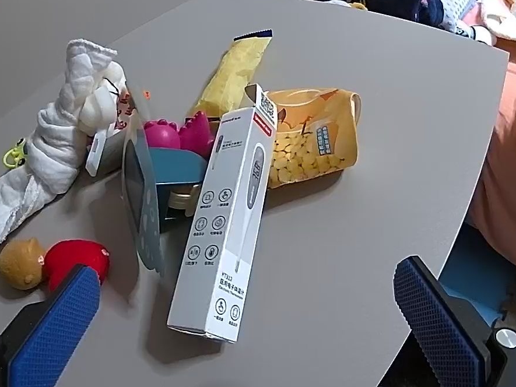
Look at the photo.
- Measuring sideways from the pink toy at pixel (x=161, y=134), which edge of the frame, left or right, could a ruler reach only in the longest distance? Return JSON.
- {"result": "right"}
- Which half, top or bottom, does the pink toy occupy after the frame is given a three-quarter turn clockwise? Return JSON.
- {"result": "bottom"}
